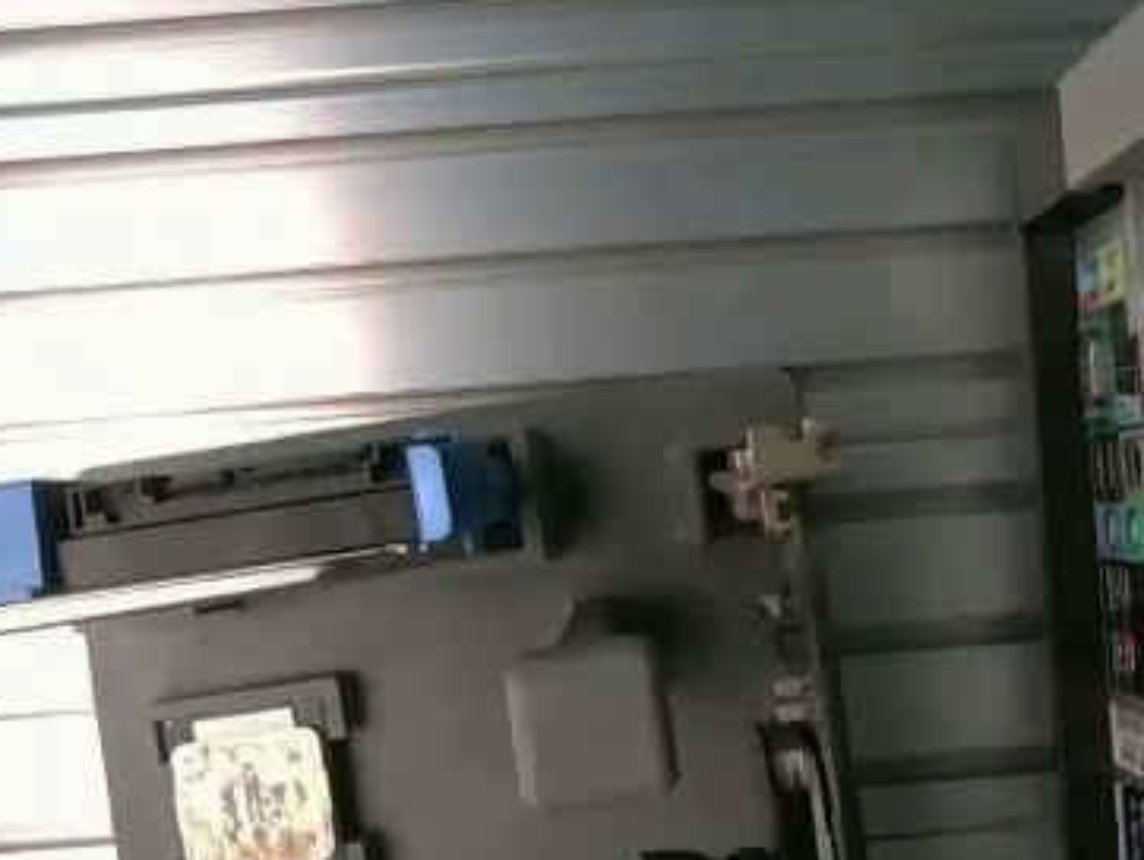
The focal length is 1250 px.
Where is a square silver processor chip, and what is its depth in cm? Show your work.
Position in the image: (254, 817)
Edges: (175, 812), (328, 790)
Span in the image = √((328 − 175)² + (812 − 790)²) = 155 px
Physical span ≈ 4.4 cm
Depth = focal length × physical span ÷ span in the image = 1250 × 4.4 ÷ 155 = 35.5 cm
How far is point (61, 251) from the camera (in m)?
0.372
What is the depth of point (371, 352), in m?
0.371
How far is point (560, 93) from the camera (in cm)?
37.5
